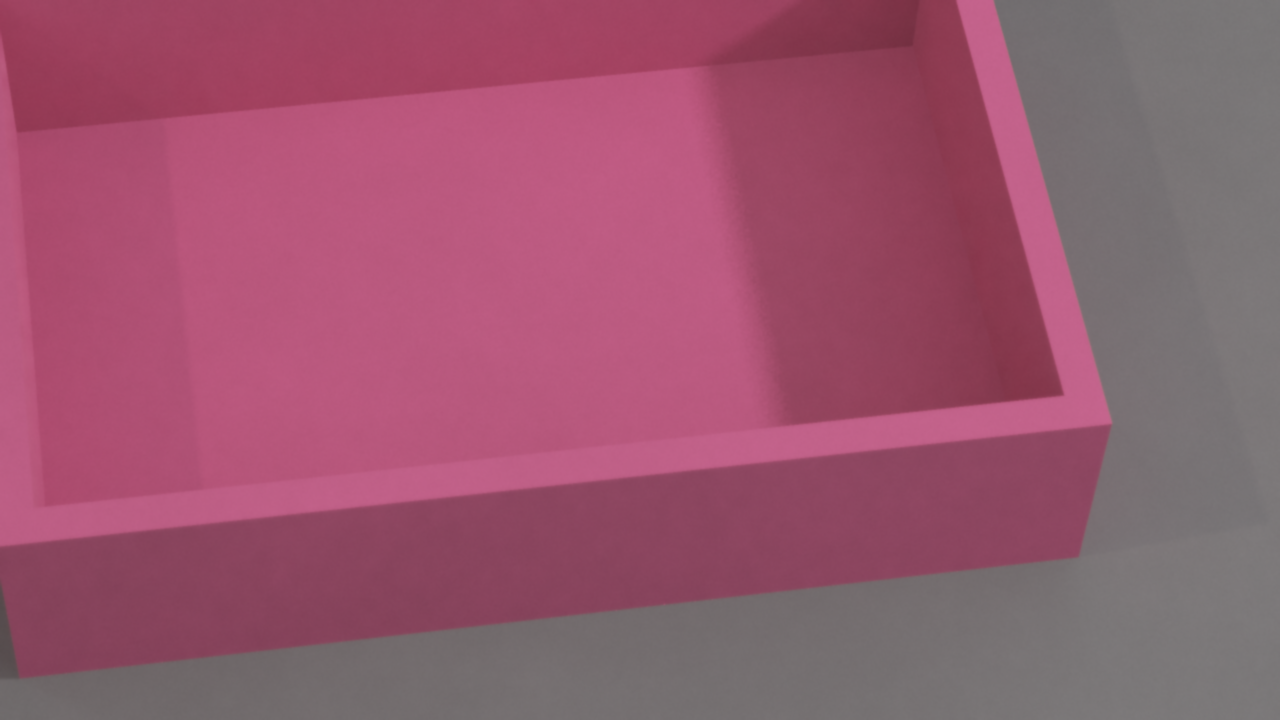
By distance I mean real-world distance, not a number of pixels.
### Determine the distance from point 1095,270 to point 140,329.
5.8 inches

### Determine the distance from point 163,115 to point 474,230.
2.1 inches

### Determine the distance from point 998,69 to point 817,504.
3.0 inches

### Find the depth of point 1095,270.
22.5 inches

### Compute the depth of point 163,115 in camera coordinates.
22.8 inches

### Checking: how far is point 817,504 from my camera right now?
20.4 inches

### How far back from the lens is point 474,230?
22.4 inches

